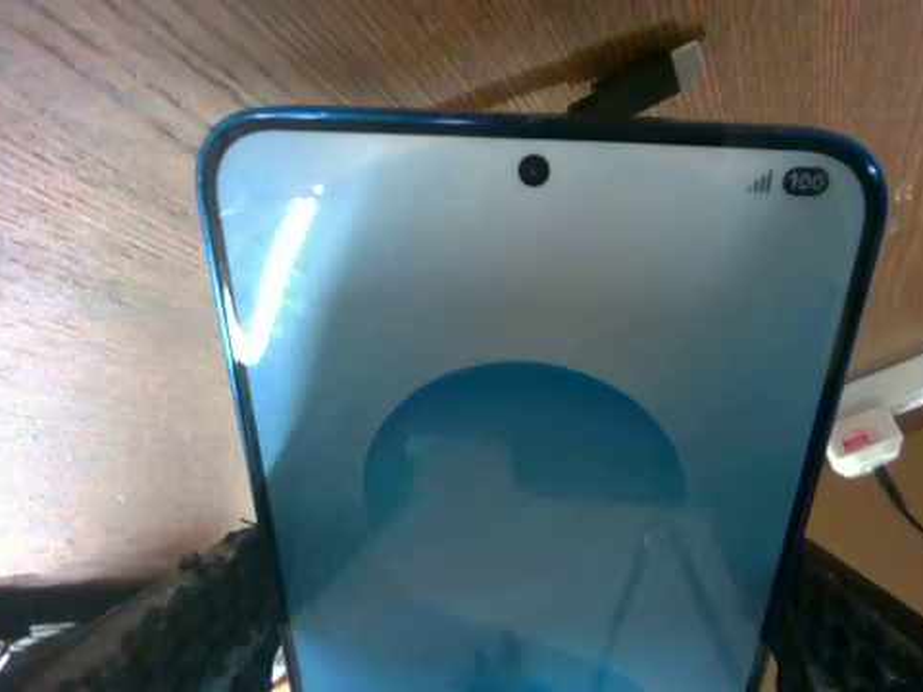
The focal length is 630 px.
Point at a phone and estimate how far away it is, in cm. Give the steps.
Location: (539, 298)
Edges: (236, 397), (834, 405)
Span in the image = √((834 − 236)² + (405 − 397)²) = 598 px
Real span ≈ 7.6 cm
Distance from the camera = focal length × real span ÷ span in the image = 630 × 7.6 ÷ 598 = 8.0 cm
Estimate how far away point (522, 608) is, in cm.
9.3
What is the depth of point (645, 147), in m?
0.066
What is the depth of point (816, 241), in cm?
6.9
